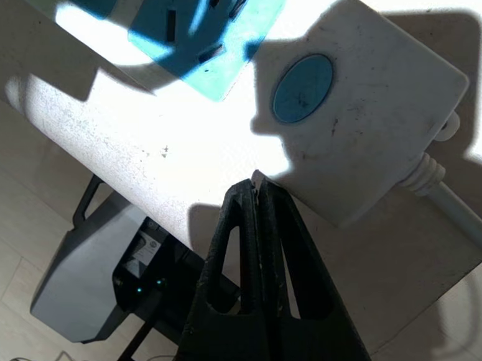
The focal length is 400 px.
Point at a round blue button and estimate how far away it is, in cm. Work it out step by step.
Position in the image: (303, 88)
Opposite edges: (275, 117), (330, 61)
Size in the image = √((330 − 275)² + (117 − 61)²) = 78 px
Physical size ≈ 2.1 cm
Depth = focal length × physical size ÷ size in the image = 400 × 2.1 ÷ 78 = 10.8 cm
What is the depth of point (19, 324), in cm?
102.7
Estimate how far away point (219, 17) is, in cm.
11.5
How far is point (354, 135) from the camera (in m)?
0.112
